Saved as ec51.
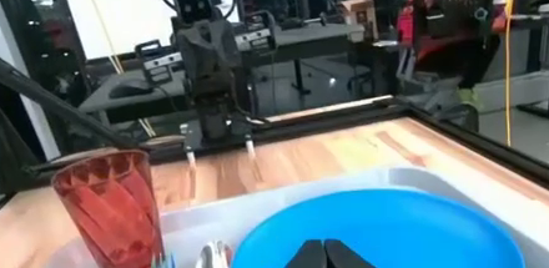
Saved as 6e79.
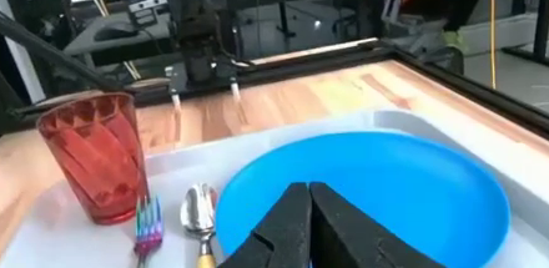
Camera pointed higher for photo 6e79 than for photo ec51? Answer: no
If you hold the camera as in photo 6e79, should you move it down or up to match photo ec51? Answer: up
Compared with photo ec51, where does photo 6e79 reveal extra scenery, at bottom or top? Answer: bottom
